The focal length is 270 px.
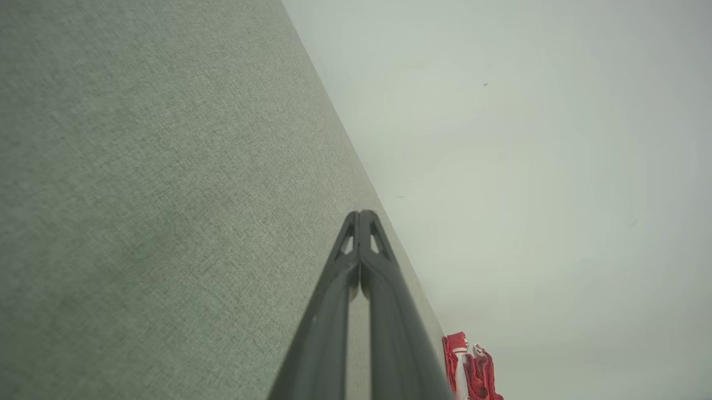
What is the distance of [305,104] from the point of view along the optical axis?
0.330m

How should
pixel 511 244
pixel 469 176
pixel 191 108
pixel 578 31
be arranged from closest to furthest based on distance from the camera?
pixel 191 108 → pixel 578 31 → pixel 469 176 → pixel 511 244

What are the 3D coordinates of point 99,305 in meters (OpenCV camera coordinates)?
(-0.110, 0.040, 0.109)

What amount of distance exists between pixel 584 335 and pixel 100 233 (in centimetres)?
119.3

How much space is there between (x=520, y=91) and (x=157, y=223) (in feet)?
2.123

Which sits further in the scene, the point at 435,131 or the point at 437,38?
the point at 435,131

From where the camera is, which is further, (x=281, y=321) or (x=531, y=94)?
(x=531, y=94)

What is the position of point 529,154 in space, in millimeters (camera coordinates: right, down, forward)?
(392, -130, 604)

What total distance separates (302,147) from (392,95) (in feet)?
1.195

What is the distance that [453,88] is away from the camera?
55.0cm

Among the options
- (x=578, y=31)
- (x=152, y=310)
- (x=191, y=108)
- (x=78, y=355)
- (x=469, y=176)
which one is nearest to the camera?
(x=78, y=355)

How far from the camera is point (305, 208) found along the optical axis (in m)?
0.250

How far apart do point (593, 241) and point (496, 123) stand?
43.9cm

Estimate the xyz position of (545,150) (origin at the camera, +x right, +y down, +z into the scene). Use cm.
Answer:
(42.5, -13.8, 59.4)

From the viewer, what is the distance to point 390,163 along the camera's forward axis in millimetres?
654

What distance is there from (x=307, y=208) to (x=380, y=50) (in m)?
0.426

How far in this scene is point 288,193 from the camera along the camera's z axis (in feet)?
0.767

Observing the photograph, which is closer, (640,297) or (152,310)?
(152,310)

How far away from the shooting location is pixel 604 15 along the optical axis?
447 mm

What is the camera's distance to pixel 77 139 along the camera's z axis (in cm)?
11.5

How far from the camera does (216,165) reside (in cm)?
17.7

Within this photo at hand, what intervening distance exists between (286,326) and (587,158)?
72.0 centimetres

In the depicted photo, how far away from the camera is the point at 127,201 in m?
0.127
